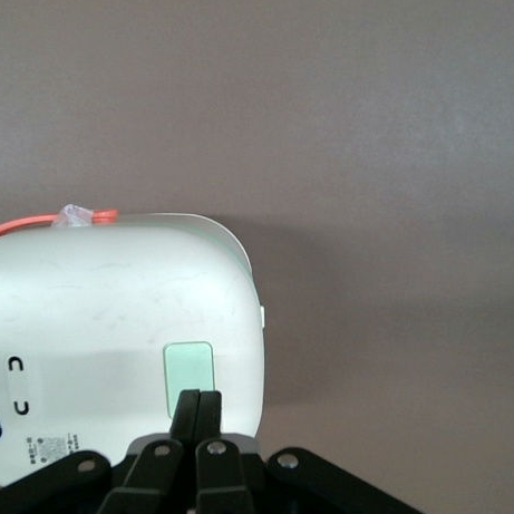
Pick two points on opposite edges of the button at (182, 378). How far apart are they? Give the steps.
Real span ≈ 2.5 cm
Edges: (165, 380), (213, 377)
Span in pixels = √((213 − 165)² + (380 − 377)²) = 48 px
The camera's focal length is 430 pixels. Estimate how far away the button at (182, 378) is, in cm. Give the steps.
Distance from the camera = focal length × real span ÷ span in pixels = 430 × 2.5 ÷ 48 = 22.4 cm
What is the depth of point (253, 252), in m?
0.403
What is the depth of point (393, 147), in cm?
38.2
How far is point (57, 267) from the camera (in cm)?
22.4
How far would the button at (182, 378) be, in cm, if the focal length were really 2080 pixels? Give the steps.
Distance from the camera = focal length × real span ÷ span in pixels = 2080 × 2.5 ÷ 48 = 108.3 cm
